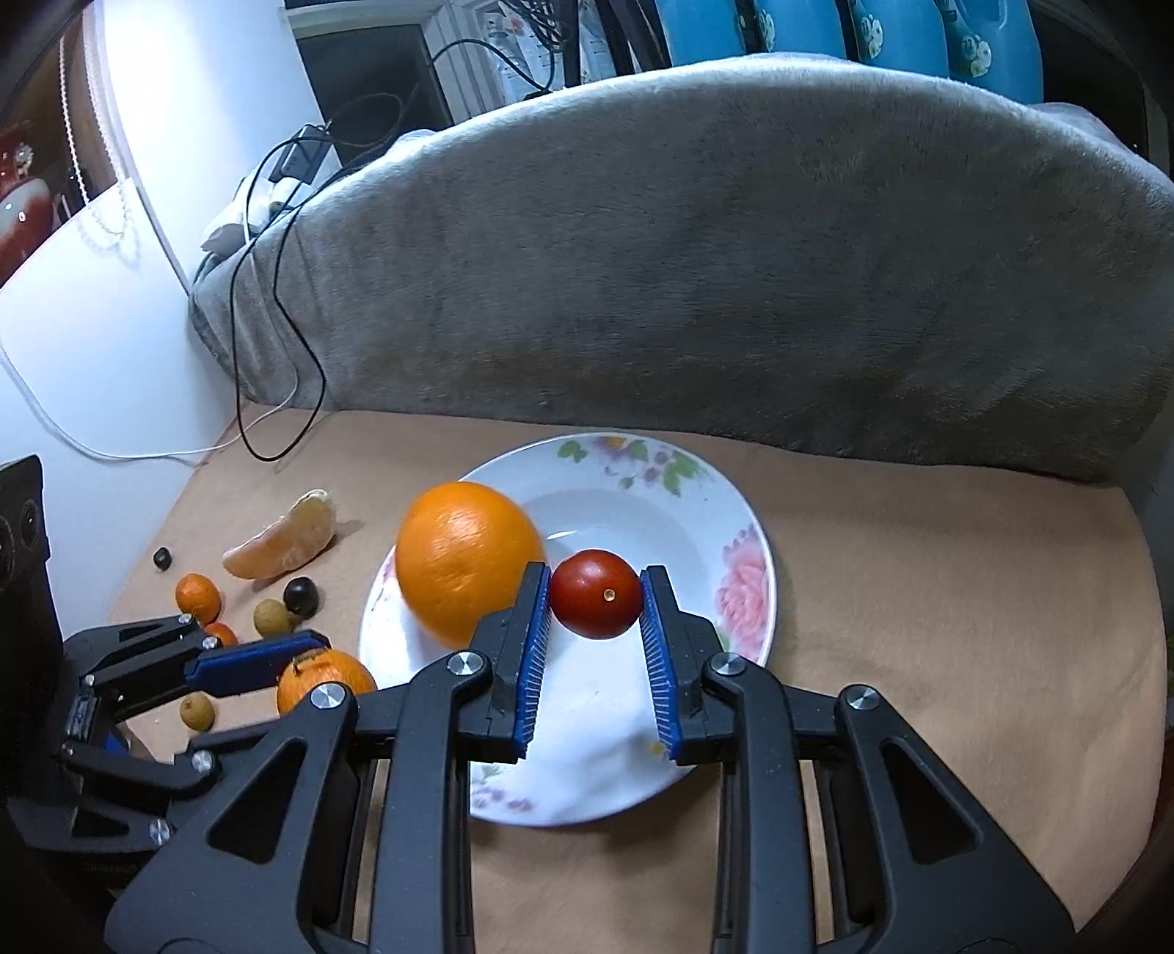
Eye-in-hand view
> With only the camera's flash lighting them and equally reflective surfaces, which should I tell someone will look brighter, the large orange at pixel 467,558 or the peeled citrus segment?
the large orange
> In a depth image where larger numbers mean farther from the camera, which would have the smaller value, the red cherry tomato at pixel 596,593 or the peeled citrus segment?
the red cherry tomato
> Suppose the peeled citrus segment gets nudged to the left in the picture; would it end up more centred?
no
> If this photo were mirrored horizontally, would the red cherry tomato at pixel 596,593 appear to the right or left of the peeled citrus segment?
left
